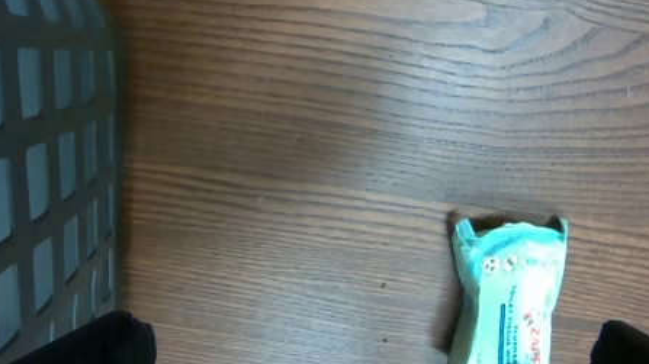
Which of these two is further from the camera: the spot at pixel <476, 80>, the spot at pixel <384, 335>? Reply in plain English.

Checking the spot at pixel <476, 80> against the spot at pixel <384, 335>, the farther from the camera turns out to be the spot at pixel <384, 335>.

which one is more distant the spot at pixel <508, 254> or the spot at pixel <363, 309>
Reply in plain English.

Comparing the spot at pixel <508, 254> with the spot at pixel <363, 309>, the object at greater depth is the spot at pixel <363, 309>.

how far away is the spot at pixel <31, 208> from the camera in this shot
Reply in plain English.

The depth of the spot at pixel <31, 208> is 18.0 cm.

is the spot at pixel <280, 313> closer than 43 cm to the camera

yes

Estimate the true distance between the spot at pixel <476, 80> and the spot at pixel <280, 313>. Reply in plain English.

The spot at pixel <280, 313> lies at a distance from the spot at pixel <476, 80> of about 19.8 cm.

